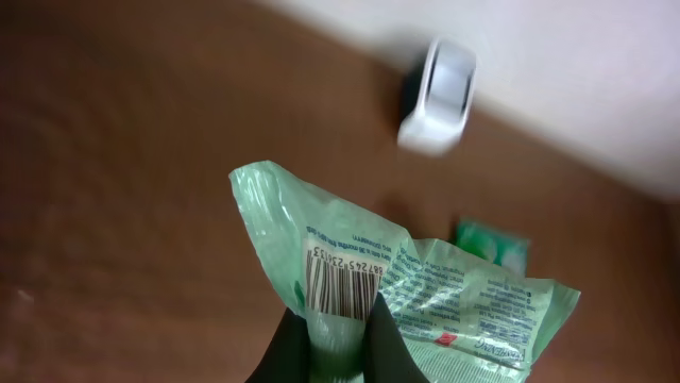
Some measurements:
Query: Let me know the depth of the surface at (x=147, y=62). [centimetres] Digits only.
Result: 39.9
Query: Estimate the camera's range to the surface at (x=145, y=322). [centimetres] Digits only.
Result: 32.6
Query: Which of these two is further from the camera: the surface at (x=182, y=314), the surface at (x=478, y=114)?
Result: surface at (x=478, y=114)
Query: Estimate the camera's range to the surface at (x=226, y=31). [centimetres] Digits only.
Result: 45.6
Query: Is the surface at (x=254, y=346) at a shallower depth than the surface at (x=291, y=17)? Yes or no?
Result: Yes
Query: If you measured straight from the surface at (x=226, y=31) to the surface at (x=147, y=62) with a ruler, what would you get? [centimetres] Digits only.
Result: 11.3
